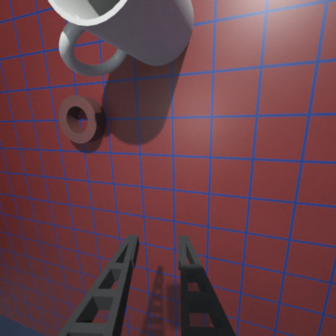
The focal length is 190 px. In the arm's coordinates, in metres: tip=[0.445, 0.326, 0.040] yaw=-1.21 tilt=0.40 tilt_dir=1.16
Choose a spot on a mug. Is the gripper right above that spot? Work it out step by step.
Mug: pixel (127, 30)
Spot straight below the gripper: (198, 176)
Error right in the image ~ -0.034 m
Error up in the image ~ 0.120 m
Image right, in the arm's axes = (cos(yaw), sin(yaw)) = (cos(-1.21), sin(-1.21)) = (0.353, -0.936)
Image up, in the arm's axes = (-sin(yaw), cos(yaw)) = (0.936, 0.353)
Move = error right * image right + error up * image up = -0.034 * (0.353, -0.936) + 0.120 * (0.936, 0.353) = (0.100, 0.074) m
Target = tip + move = (0.445, 0.326) + (0.100, 0.074) = (0.545, 0.400) m
Length of the move = sqrt(0.100**2 + 0.074**2) = 0.124 m
Lined up (within 0.02 m)? 0.124 >= 0.02, so no
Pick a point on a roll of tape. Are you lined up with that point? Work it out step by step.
Roll of tape: pixel (73, 120)
Spot straight below the gripper: (198, 176)
Error right in the image ~ -0.161 m
Error up in the image ~ 0.062 m
Image right, in the arm's axes = (cos(yaw), sin(yaw)) = (cos(-1.21), sin(-1.21)) = (0.353, -0.936)
Image up, in the arm's axes = (-sin(yaw), cos(yaw)) = (0.936, 0.353)
Move = error right * image right + error up * image up = -0.161 * (0.353, -0.936) + 0.062 * (0.936, 0.353) = (0.001, 0.173) m
Target = tip + move = (0.445, 0.326) + (0.001, 0.173) = (0.446, 0.499) m
Length of the move = sqrt(0.001**2 + 0.173**2) = 0.173 m
Lined up (within 0.02 m)? 0.173 >= 0.02, so no
